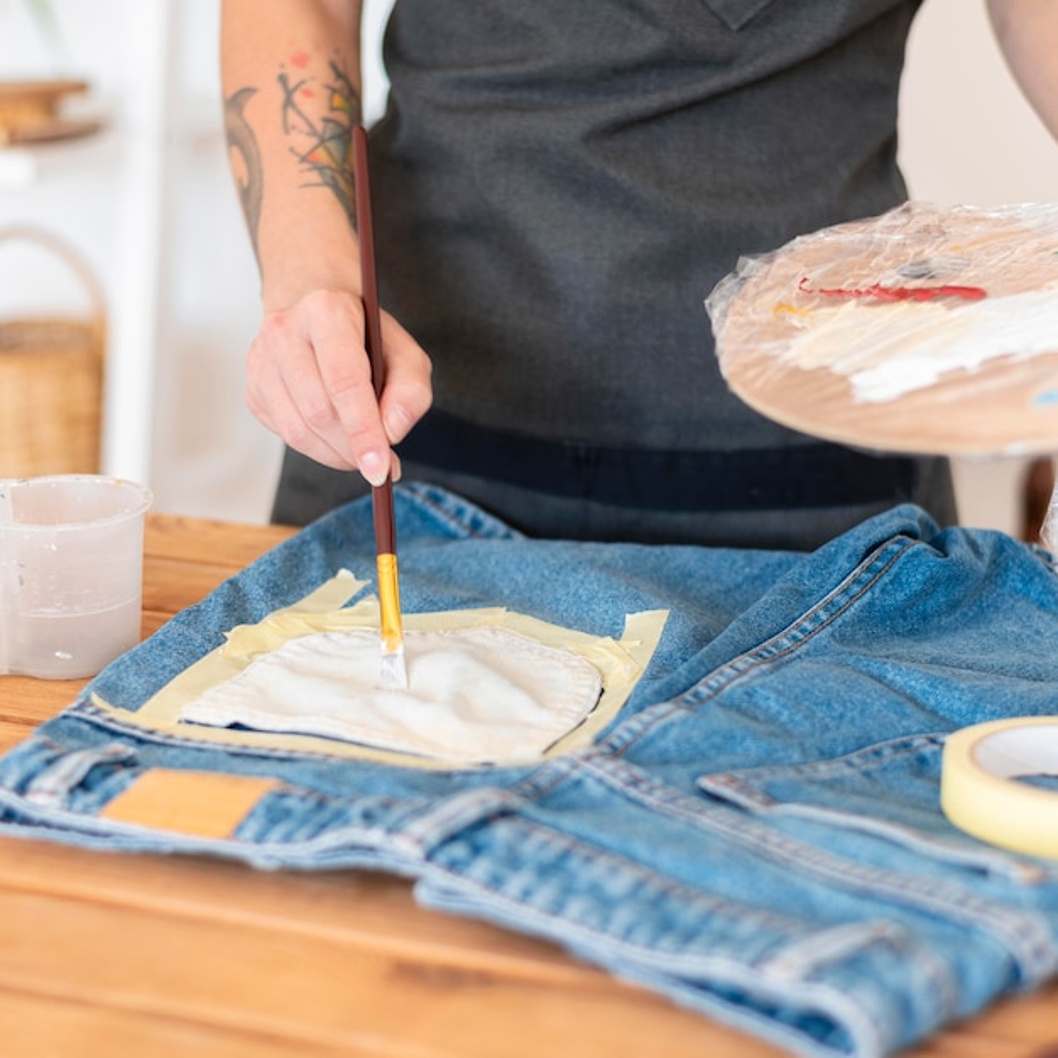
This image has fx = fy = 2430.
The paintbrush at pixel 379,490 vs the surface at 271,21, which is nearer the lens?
paintbrush at pixel 379,490

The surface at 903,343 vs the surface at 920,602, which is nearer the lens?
surface at 903,343

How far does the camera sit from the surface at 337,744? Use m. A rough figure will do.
0.96

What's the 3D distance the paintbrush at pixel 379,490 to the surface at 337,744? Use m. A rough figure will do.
0.14

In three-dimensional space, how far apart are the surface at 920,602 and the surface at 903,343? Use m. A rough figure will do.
0.19

